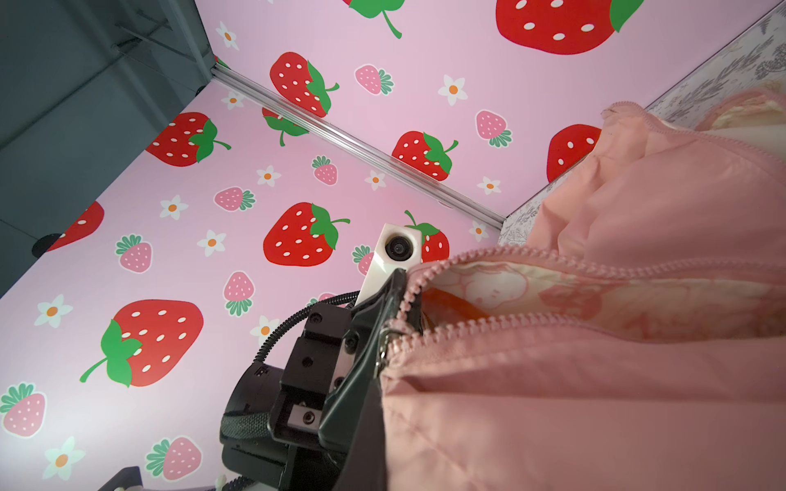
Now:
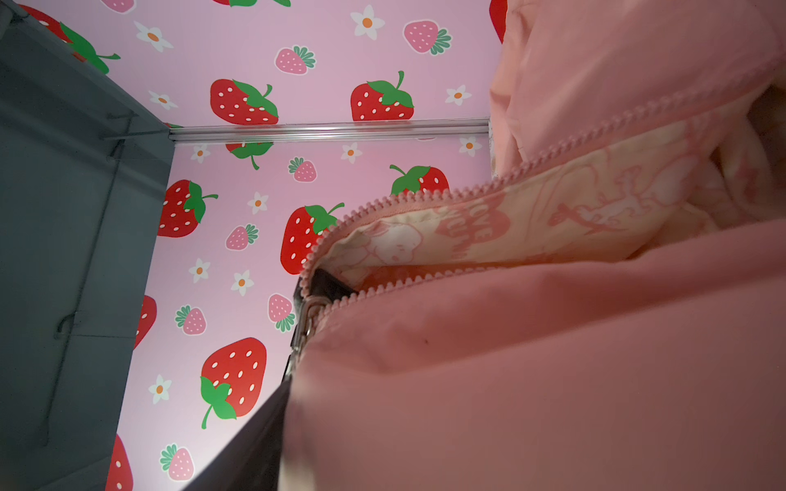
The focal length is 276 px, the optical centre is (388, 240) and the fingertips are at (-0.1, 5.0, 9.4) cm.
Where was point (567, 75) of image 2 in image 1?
[647, 228]
